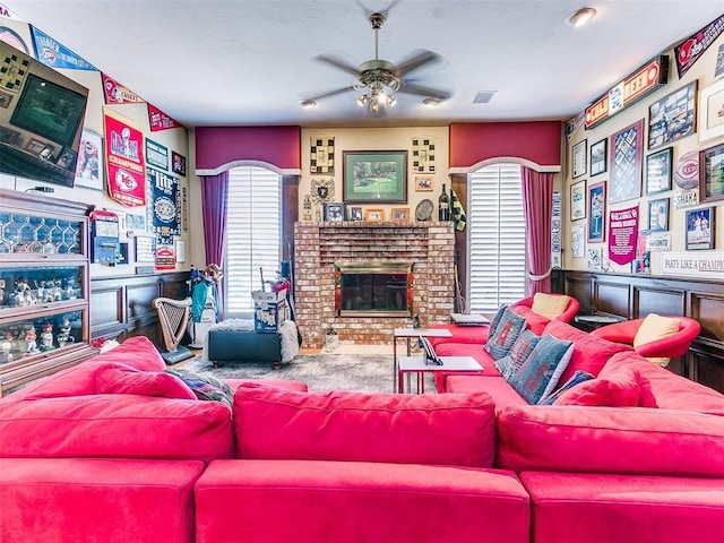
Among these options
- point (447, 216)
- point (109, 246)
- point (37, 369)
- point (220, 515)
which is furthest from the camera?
point (447, 216)

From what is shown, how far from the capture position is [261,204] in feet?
17.8

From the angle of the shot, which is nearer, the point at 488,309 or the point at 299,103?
the point at 299,103

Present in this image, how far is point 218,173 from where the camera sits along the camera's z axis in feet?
17.5

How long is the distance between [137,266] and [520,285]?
16.1 ft

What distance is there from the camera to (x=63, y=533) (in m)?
1.04

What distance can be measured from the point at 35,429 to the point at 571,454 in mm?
1613

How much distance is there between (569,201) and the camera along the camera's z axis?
5121mm

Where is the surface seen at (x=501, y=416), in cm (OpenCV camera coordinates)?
(43, 45, 118)

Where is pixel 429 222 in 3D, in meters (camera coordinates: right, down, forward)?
(0.90, -0.66, 5.11)

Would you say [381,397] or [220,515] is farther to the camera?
[381,397]

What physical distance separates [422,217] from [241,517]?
456 centimetres

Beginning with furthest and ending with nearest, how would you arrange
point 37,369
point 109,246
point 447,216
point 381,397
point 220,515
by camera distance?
point 447,216, point 109,246, point 37,369, point 381,397, point 220,515

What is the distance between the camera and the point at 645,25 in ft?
9.70

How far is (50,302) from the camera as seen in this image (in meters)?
2.79

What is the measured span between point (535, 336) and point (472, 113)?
325cm

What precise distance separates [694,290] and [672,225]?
64 centimetres

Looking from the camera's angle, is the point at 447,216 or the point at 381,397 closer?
the point at 381,397

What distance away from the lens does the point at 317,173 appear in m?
5.30

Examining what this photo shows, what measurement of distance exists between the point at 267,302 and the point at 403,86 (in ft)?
8.63

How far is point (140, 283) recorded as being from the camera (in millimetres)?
4344

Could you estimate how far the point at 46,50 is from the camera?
312 cm

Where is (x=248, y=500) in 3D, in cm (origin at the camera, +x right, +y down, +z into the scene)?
(-31, 62, 103)
